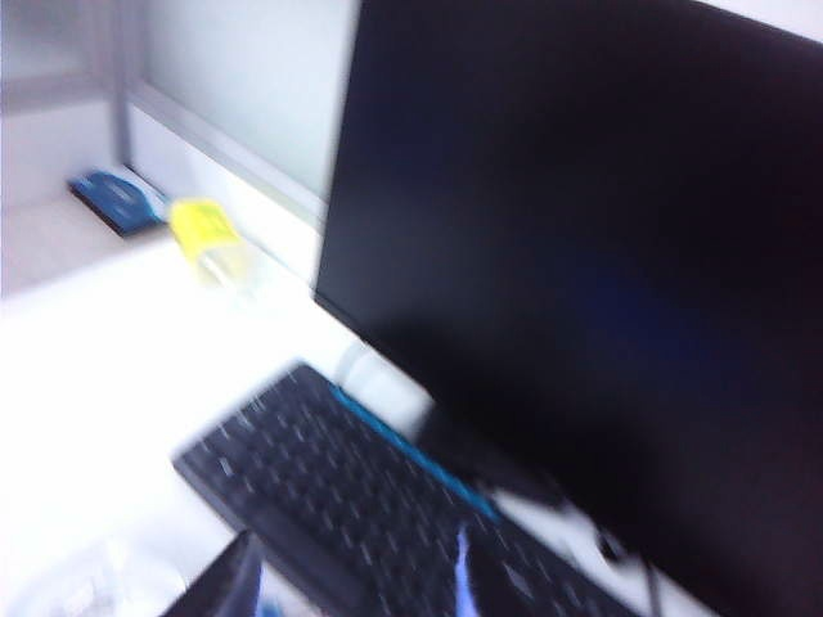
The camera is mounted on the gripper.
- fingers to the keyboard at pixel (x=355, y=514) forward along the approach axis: 23.9 centimetres.
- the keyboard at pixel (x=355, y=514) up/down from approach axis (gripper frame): 29.3 centimetres down.
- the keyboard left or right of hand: Left.
